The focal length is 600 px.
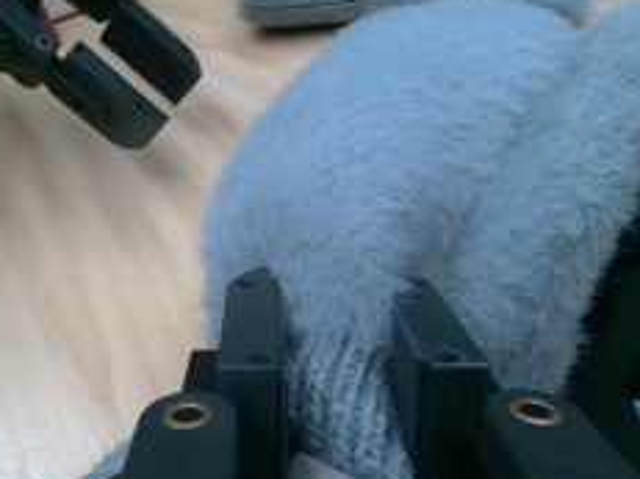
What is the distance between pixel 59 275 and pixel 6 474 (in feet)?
0.258

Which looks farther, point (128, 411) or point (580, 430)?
point (128, 411)

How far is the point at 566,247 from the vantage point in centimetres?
9.4

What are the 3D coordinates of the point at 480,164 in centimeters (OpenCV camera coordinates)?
(2.6, -1.2, 10.3)

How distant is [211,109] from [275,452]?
239 mm

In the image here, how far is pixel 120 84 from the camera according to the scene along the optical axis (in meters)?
0.218

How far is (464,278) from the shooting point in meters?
0.096

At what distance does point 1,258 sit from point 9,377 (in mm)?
58

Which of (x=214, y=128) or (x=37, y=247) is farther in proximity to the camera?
(x=214, y=128)

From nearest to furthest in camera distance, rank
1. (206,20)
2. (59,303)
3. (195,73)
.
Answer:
(59,303) → (195,73) → (206,20)

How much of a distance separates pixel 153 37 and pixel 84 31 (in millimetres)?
118

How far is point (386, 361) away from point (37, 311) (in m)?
0.173

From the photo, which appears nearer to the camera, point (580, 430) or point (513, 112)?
point (580, 430)

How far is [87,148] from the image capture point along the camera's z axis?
0.908 ft

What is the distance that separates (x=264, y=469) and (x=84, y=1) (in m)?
0.226

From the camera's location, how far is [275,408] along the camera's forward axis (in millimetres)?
72

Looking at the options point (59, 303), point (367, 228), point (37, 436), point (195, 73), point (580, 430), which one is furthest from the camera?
point (195, 73)

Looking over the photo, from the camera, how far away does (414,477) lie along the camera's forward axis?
0.077 metres

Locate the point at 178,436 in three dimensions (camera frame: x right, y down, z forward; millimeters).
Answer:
(-15, 21, 62)

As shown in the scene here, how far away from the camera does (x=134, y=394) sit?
0.191 metres

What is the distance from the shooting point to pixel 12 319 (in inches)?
8.40

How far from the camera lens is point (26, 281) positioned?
0.226 meters

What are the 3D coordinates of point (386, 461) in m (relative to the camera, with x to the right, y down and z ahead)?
(0.009, 0.029, 0.078)
